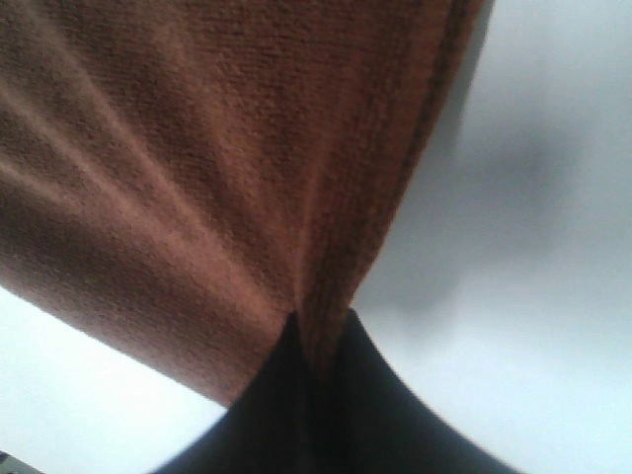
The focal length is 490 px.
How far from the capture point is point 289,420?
0.074 m

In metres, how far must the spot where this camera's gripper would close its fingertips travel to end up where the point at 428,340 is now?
0.032

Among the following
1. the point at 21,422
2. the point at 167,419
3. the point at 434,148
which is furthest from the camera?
the point at 21,422

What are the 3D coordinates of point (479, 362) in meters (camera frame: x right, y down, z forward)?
(0.042, 0.037, 0.129)

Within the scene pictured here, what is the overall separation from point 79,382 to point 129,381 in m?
0.040

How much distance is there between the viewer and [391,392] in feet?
0.268

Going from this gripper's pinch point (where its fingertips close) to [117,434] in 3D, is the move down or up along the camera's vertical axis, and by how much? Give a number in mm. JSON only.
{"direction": "down", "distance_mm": 79}

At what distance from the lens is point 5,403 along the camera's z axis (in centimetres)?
30.3

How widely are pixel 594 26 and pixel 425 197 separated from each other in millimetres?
45

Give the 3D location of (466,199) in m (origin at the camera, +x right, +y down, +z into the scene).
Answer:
(0.033, -0.004, 0.107)

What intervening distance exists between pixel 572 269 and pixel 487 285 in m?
0.019

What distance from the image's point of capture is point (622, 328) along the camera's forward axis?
4.19 inches

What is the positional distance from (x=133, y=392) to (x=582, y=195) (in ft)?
0.657

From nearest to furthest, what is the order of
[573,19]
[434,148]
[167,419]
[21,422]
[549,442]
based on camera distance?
[573,19]
[434,148]
[549,442]
[167,419]
[21,422]

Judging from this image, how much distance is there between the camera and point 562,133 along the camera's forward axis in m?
0.092

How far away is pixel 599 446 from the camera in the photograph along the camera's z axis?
126mm

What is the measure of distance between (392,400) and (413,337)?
57mm

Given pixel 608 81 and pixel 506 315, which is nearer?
pixel 608 81

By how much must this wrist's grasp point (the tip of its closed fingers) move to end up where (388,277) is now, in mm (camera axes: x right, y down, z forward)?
(18, -16, 7)

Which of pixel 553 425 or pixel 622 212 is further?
pixel 553 425

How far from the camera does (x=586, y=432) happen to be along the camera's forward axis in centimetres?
12.6

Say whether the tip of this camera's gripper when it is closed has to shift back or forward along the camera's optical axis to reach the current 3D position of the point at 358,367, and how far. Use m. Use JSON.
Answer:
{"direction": "back", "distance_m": 0.031}

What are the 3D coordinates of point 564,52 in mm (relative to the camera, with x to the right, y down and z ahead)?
(42, -29, 85)

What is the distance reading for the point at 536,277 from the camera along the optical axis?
4.30 inches

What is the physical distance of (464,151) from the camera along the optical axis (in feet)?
0.335

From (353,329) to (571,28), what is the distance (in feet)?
0.225
